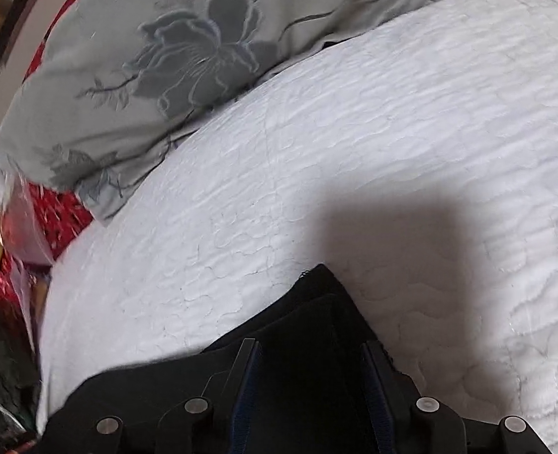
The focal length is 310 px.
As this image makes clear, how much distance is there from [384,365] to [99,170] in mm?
463

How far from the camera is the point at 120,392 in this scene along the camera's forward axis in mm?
214

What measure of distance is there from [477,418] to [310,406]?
2.93 inches

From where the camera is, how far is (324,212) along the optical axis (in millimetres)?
171

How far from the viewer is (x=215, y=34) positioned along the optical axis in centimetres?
24.7

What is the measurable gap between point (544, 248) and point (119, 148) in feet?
1.441

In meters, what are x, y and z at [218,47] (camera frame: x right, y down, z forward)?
(-0.062, -0.177, 0.261)

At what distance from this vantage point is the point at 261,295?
6.84 inches

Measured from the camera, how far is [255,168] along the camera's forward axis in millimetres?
229

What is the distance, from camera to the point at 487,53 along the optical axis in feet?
0.485

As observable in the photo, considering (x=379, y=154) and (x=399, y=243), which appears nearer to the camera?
(x=399, y=243)

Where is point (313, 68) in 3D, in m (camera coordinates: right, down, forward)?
(0.028, -0.148, 0.257)

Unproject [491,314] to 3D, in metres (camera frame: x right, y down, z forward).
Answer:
(0.085, 0.033, 0.098)

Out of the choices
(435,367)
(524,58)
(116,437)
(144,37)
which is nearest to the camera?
(116,437)

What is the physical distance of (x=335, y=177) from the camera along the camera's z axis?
0.178 metres

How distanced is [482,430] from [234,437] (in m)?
0.070

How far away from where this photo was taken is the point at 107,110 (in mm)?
299

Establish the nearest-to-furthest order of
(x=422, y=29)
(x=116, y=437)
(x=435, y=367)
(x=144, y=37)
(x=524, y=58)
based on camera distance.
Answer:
(x=116, y=437), (x=435, y=367), (x=524, y=58), (x=422, y=29), (x=144, y=37)

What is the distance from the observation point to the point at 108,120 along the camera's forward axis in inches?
12.27

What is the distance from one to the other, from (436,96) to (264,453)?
0.732ft

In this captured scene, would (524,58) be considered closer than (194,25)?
Yes

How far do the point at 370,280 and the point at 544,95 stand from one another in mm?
149

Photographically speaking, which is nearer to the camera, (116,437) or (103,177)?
(116,437)
